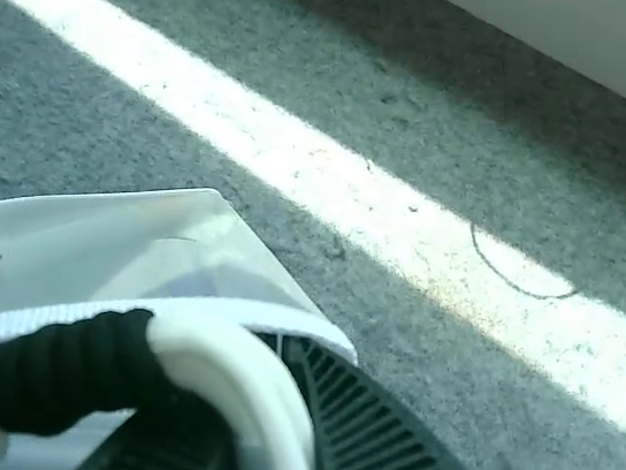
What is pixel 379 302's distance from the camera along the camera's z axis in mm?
307

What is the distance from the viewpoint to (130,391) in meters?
0.086

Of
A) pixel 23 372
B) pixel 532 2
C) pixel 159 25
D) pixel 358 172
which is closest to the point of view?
pixel 23 372

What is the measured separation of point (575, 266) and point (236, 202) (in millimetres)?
226

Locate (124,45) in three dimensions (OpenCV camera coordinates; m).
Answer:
(-0.133, -0.134, 0.371)

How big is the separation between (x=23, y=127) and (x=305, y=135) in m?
0.178

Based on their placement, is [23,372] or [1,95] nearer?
[23,372]

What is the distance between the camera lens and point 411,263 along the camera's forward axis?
323 millimetres

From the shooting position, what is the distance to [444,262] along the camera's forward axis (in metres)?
0.328

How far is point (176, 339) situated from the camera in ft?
0.293

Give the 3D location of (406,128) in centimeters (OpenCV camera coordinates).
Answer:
(6.8, -7.7, 37.7)

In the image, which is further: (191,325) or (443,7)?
(443,7)

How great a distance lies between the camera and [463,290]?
0.320 metres

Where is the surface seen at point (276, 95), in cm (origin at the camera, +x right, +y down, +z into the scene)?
(-2.6, -10.0, 37.2)

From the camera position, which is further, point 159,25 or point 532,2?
point 532,2

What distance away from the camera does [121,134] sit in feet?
1.098

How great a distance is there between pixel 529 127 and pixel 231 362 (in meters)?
0.371

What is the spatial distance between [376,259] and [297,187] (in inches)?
2.75

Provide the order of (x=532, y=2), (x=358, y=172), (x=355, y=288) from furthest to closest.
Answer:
1. (x=532, y=2)
2. (x=358, y=172)
3. (x=355, y=288)

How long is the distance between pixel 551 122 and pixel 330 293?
0.769ft

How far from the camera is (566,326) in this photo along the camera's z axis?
1.049ft

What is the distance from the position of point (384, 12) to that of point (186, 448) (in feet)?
1.377

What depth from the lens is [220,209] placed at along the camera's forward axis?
30.5 centimetres
